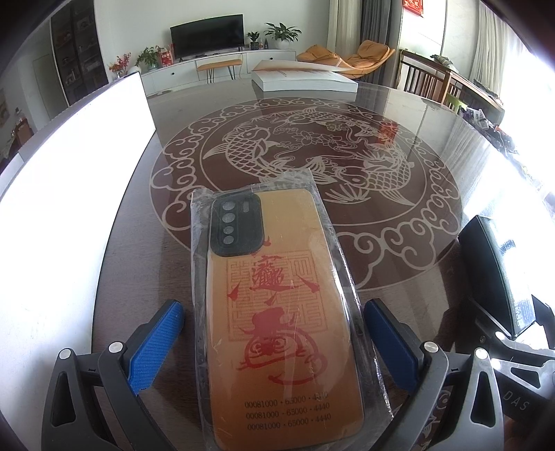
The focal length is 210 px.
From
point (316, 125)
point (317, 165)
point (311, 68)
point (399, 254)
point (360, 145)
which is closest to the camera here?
point (399, 254)

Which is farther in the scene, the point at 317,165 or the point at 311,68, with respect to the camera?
the point at 311,68

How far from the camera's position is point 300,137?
8.74 inches

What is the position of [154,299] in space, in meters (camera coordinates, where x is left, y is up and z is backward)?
(0.075, -0.037, -0.119)

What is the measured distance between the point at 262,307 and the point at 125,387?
0.235ft

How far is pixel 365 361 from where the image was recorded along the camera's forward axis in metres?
0.086

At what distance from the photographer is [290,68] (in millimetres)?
363

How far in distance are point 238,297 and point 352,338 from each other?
61 millimetres

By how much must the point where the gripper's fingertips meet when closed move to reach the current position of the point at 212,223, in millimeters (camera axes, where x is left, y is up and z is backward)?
(37, 46, -3)

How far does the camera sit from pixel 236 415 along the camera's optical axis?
0.068 m

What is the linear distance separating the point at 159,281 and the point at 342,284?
0.113 meters

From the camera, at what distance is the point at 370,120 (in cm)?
26.5

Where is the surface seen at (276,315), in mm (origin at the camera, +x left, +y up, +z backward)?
(-2, -35, -98)

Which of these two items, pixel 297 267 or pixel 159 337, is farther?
pixel 297 267

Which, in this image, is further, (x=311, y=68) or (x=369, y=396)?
(x=311, y=68)

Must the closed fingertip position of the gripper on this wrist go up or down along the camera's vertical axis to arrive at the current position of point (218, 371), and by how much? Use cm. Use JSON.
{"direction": "down", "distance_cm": 2.4}

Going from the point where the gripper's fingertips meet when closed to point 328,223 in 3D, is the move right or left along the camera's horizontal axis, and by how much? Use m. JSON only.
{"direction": "right", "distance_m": 0.036}

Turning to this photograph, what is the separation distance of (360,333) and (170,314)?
0.098 metres

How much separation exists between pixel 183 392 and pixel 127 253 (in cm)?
10.9

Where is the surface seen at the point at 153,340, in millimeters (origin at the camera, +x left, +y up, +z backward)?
(51, -42, -74)

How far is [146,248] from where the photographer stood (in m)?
0.140

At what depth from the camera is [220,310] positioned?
0.101 meters

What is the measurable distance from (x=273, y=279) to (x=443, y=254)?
14.3 cm

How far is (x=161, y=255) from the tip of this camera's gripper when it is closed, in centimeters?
8.2

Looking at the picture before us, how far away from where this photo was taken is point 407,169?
19.5 centimetres

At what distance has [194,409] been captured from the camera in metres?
0.083

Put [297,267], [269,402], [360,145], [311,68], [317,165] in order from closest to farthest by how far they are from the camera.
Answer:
1. [269,402]
2. [297,267]
3. [317,165]
4. [360,145]
5. [311,68]
